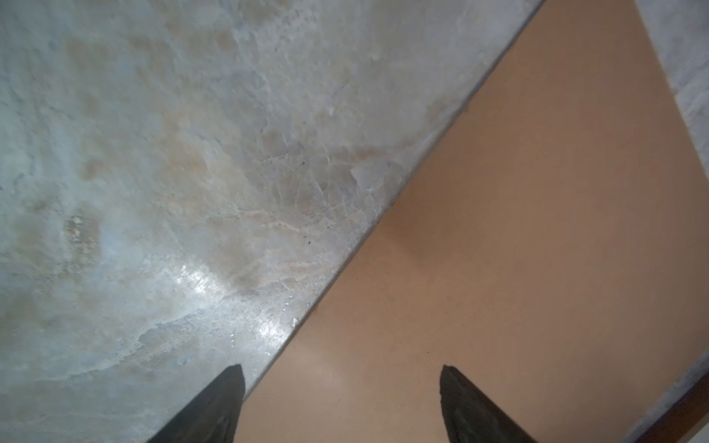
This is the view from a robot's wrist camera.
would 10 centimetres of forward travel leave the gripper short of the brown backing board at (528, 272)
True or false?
false

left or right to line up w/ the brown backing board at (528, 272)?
right

